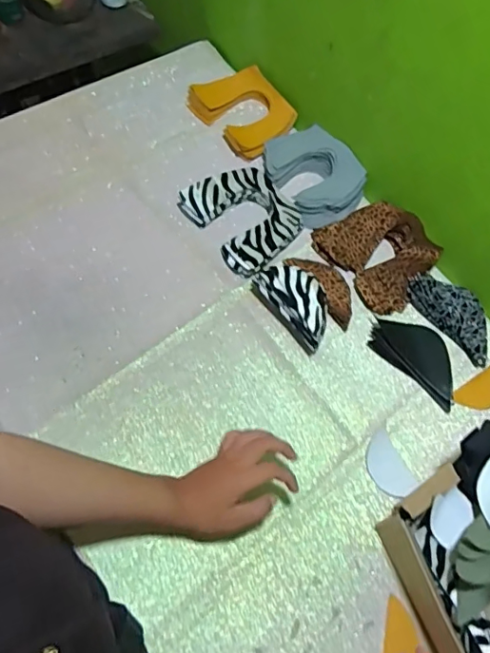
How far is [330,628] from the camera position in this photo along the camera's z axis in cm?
57.3

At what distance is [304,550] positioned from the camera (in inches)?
23.77

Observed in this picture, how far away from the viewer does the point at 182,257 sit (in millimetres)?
746

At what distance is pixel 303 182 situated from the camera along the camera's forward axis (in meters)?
0.830

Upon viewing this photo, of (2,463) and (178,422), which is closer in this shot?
(2,463)

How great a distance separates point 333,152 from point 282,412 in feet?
1.345

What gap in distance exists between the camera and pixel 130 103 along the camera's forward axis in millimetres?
860

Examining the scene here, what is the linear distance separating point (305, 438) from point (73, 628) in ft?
1.304

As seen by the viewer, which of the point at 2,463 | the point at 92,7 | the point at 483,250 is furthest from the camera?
the point at 92,7

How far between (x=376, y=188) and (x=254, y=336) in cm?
31.7

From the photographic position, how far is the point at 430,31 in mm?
584

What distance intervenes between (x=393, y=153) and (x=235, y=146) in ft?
0.787

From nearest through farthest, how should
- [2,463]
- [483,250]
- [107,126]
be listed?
[2,463], [483,250], [107,126]

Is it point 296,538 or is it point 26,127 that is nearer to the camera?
point 296,538

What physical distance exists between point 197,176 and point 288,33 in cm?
25.3

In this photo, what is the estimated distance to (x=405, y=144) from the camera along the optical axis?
0.729m

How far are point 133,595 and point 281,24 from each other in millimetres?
776

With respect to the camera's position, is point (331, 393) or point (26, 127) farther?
point (26, 127)

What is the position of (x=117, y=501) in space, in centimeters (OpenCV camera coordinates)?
(-11.1, 15.6, 50.2)

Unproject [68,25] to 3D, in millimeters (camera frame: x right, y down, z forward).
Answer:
(-294, -512, 917)

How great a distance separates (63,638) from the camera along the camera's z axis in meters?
0.284

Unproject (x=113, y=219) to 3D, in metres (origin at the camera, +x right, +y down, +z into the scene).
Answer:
(-0.178, -0.152, 0.762)

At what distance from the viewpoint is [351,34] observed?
679mm
